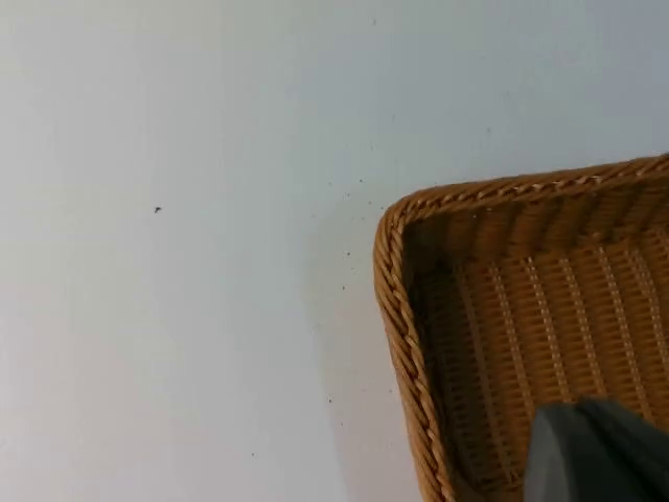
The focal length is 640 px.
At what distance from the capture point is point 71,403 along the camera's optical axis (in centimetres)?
34.8

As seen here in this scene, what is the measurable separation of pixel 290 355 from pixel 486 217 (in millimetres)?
137

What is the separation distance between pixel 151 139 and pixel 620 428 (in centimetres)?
33.7

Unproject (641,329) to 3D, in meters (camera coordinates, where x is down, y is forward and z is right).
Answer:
(0.042, 0.399, 0.187)

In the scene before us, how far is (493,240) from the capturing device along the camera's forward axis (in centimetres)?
38.3

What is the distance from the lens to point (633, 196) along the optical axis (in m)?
0.38

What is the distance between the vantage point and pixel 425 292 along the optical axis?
1.272 feet

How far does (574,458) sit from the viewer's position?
96mm

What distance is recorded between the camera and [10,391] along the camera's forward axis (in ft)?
1.13

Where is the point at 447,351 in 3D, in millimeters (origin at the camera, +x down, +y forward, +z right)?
(53, 381, 65)

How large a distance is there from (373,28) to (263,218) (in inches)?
5.97

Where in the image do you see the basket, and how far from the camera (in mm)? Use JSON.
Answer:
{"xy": [397, 303], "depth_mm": 326}

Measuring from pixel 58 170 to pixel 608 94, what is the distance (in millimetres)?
366

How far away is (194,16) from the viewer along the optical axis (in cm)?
40.7

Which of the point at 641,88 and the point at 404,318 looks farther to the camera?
the point at 641,88

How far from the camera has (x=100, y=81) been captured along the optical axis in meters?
0.39
